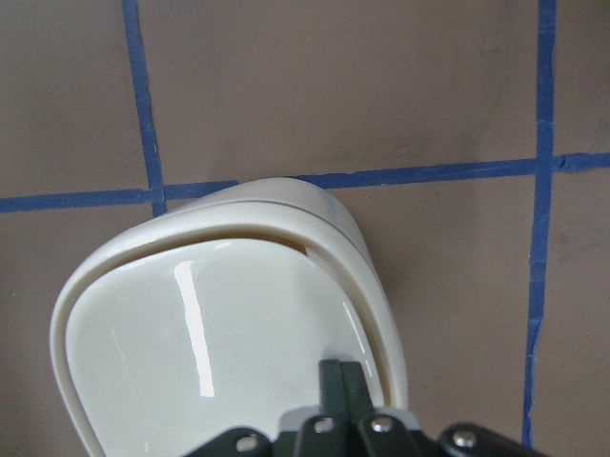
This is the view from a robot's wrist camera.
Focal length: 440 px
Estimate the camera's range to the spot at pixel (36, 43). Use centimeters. 26.6 centimeters
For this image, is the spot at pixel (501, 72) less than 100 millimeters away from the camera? no
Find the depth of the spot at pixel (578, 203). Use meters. 0.273 meters
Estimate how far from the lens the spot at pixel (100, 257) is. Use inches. 6.0 inches
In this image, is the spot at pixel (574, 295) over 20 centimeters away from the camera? yes
